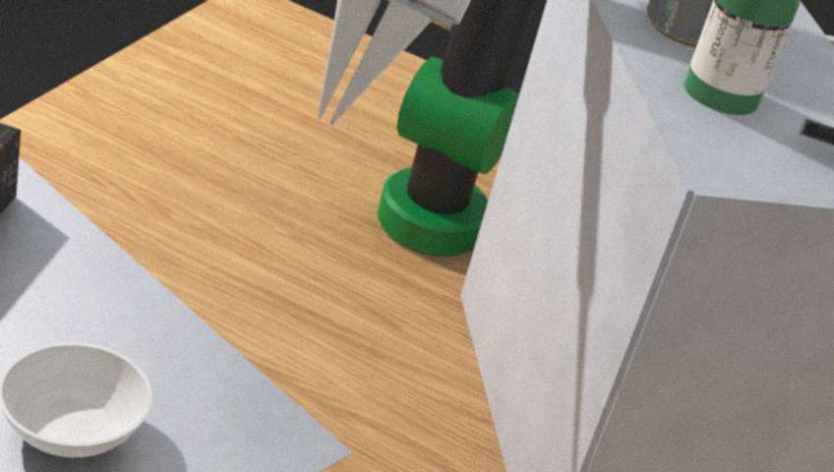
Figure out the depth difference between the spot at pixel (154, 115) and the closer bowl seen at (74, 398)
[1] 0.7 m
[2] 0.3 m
2
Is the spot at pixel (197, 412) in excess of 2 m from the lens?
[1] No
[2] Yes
1
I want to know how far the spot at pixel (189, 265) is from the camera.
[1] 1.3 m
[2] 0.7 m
1
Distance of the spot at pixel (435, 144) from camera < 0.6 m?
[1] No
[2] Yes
1
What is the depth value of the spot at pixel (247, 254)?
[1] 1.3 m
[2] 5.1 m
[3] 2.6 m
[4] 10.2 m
1
